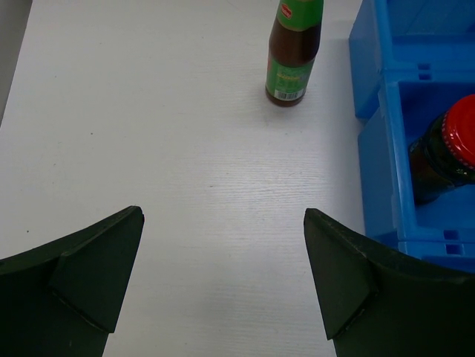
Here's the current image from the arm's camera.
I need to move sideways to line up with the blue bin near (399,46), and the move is 23.4 centimetres right.
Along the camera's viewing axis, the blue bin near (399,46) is 39.6 centimetres out.
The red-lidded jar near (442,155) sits 19.3 centimetres from the gripper's fingertips.
